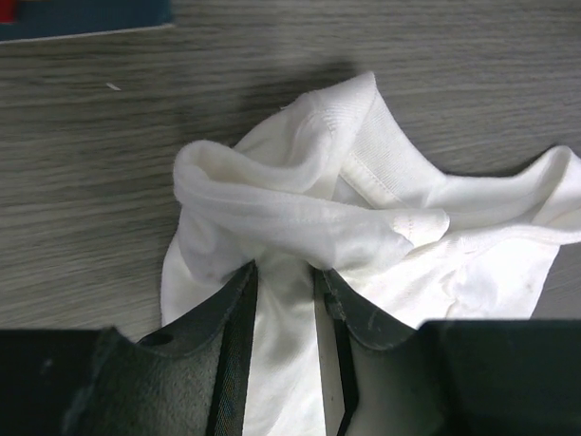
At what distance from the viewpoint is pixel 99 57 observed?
0.10 metres

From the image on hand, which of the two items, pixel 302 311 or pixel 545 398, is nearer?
pixel 545 398

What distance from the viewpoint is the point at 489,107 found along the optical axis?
6.36 inches

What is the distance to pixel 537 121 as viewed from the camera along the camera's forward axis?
0.18 metres

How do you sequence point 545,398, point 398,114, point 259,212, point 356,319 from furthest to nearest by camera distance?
point 398,114 > point 259,212 > point 356,319 > point 545,398

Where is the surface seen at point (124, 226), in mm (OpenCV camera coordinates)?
(-57, 3, 127)

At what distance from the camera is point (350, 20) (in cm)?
12.3

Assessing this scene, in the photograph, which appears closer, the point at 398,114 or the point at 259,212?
the point at 259,212

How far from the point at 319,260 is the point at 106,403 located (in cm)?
10.5

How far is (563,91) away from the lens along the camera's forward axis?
0.17 m

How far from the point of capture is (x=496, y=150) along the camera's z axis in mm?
175

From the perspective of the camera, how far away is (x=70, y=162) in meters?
0.11

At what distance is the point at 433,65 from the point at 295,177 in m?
0.07

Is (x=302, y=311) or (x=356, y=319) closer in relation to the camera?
(x=356, y=319)

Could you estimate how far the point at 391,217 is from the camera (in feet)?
0.48

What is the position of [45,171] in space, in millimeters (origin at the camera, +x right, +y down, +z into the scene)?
(-73, -14, 111)

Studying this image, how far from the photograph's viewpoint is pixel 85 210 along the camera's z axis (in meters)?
0.12

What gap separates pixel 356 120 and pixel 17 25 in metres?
0.09

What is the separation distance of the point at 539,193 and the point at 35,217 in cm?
22.3

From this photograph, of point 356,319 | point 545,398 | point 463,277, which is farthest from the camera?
point 463,277

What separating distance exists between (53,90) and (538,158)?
0.21 metres

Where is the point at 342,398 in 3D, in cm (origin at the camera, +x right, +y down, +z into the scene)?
(1.0, 3.4, 6.9)

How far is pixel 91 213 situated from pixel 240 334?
6.7 centimetres
